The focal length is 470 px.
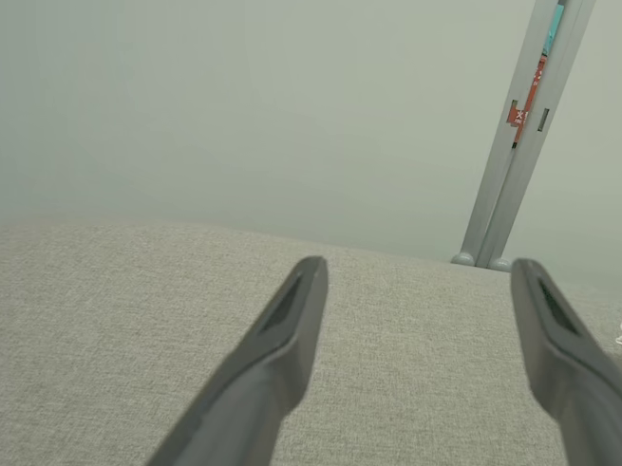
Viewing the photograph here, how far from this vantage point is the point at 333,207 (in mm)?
753

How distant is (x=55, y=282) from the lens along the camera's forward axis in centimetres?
35.9

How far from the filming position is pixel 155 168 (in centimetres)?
76.4

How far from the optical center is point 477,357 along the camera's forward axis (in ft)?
1.017

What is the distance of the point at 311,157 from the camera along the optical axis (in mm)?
723

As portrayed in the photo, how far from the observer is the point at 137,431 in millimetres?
247

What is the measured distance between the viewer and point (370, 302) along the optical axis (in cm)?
36.3

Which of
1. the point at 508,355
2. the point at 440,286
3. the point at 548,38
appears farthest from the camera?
the point at 548,38

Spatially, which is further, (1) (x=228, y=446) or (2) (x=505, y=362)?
(2) (x=505, y=362)

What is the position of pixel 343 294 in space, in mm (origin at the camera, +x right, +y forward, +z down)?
(26, 371, 49)

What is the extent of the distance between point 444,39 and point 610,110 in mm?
273

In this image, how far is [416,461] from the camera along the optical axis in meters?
0.234

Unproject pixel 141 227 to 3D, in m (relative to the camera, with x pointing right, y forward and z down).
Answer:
(-0.148, 0.454, -0.005)

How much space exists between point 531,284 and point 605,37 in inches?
26.88

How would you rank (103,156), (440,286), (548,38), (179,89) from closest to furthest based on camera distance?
(440,286)
(548,38)
(179,89)
(103,156)

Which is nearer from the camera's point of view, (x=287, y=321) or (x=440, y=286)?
(x=287, y=321)

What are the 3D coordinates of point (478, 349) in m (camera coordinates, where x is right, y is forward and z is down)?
(0.120, 0.318, 0.085)

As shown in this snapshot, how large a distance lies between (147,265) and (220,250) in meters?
0.060

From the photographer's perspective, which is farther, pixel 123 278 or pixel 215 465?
pixel 123 278

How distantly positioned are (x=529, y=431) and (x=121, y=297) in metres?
0.282

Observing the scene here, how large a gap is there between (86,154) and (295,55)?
35.2cm

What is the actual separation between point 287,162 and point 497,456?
56.2 cm

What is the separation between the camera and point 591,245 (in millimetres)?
721
